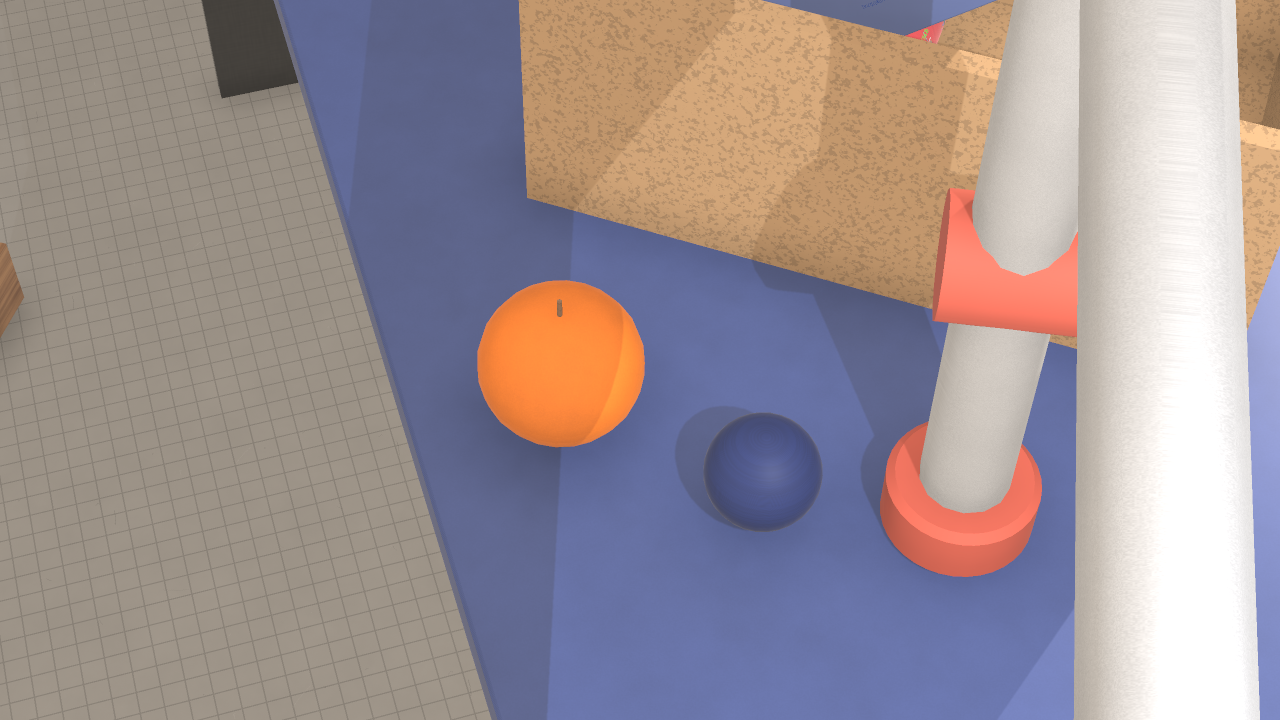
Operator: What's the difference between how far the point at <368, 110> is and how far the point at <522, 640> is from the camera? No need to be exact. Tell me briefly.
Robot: Around 21 cm deeper.
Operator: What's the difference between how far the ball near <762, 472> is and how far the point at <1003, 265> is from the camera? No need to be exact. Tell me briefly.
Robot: Around 13 cm deeper.
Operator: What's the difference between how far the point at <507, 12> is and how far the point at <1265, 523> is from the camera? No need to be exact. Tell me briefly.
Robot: Around 21 cm deeper.
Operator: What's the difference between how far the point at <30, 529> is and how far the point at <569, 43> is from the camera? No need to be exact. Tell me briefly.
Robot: Around 88 cm deeper.
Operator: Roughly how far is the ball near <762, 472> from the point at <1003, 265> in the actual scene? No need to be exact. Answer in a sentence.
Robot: I get 18 cm.
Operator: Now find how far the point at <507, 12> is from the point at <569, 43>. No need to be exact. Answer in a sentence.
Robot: It's about 20 cm.
